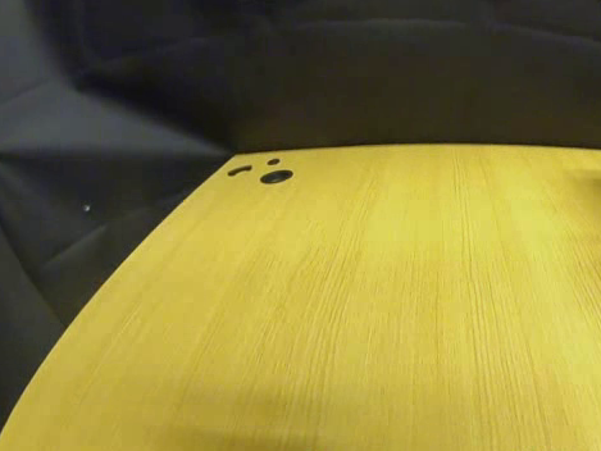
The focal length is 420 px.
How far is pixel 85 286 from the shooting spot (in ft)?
2.48

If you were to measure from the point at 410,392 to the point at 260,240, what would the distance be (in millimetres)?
298

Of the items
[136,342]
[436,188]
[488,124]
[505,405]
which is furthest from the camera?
[488,124]

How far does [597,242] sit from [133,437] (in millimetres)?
516

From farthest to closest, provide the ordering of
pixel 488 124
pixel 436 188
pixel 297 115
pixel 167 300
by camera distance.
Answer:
pixel 297 115
pixel 488 124
pixel 436 188
pixel 167 300

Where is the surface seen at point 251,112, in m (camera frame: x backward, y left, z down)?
(-0.710, 0.097, -0.228)

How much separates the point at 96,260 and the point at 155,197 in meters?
0.19

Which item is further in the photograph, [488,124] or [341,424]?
[488,124]

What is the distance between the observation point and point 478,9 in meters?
0.49

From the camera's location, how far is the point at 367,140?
0.71 meters

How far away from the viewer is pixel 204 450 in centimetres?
24.4

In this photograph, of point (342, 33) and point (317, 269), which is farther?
point (342, 33)

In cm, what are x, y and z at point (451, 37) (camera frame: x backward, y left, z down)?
(-53.9, -20.1, -33.5)

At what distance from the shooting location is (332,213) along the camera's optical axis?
1.764 ft

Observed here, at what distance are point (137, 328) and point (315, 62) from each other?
502 millimetres

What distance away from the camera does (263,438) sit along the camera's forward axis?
247 millimetres

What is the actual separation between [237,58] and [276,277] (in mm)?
439

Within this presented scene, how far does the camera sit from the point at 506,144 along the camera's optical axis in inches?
25.59

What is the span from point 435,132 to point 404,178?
0.14 metres

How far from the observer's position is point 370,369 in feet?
0.94

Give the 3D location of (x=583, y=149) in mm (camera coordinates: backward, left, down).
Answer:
(-603, -492, -179)

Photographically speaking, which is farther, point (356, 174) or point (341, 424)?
point (356, 174)

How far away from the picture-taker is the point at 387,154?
0.71 metres
